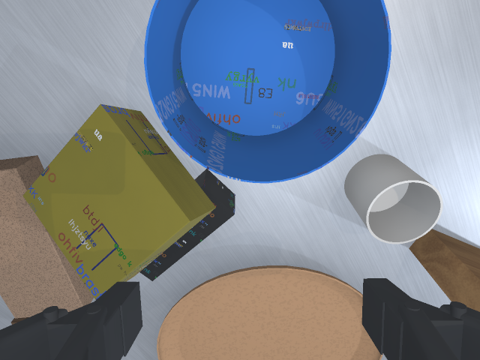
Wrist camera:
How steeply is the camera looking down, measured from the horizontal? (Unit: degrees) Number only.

64

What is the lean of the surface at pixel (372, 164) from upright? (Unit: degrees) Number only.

0

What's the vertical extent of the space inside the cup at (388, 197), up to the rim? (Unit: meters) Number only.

0.04

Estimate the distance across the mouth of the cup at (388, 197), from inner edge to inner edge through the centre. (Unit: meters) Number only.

0.05

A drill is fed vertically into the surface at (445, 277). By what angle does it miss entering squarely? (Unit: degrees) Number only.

90

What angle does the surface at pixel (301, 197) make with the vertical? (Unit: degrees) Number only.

90

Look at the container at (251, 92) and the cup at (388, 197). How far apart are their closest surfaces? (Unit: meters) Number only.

0.06

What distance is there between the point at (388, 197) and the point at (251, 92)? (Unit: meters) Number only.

0.15

